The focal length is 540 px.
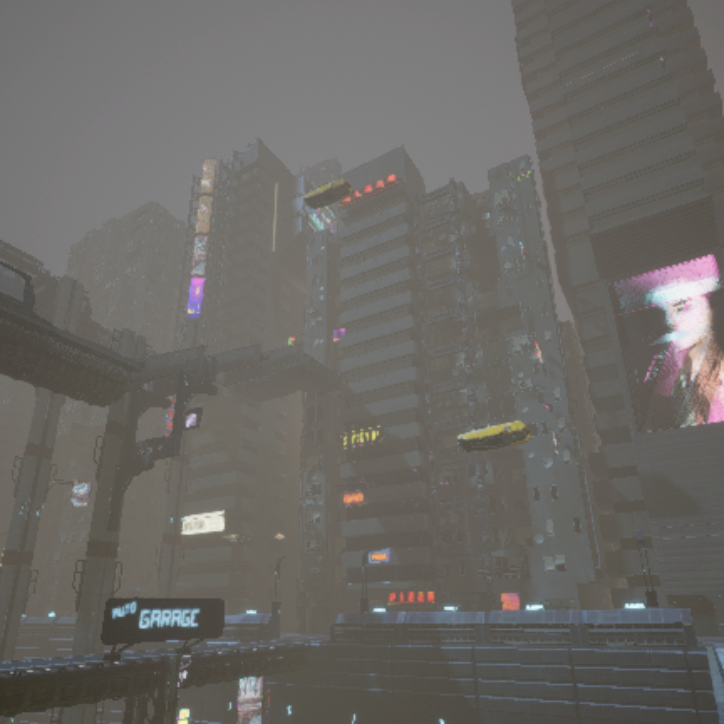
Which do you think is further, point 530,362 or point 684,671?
point 530,362

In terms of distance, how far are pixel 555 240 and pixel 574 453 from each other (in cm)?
2330

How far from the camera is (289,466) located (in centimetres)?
7442

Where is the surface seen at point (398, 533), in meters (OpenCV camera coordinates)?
(3.39, 16.40, 49.49)

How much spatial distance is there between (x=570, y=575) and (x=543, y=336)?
22.2m

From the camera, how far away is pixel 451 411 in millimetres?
55526

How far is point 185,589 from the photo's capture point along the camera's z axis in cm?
6234

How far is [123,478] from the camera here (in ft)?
128

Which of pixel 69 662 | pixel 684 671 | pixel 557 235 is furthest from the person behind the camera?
pixel 557 235

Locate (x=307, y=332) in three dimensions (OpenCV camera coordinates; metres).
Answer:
(-6.74, -3.34, 66.58)

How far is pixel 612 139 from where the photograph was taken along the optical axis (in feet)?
170

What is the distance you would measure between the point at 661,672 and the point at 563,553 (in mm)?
16110

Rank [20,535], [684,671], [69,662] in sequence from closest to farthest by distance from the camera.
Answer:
[69,662]
[684,671]
[20,535]

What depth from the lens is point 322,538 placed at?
54777 mm

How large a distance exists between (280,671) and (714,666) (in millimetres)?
28186

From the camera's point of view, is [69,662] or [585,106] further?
[585,106]

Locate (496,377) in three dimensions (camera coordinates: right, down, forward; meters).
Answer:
(13.36, 1.79, 53.43)

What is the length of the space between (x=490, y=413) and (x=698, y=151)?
31515 millimetres

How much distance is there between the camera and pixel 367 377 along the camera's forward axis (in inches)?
2271

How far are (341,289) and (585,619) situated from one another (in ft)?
156

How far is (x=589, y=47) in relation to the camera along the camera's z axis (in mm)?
57040

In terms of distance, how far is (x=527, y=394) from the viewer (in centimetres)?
5111

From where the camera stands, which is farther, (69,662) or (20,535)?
(20,535)
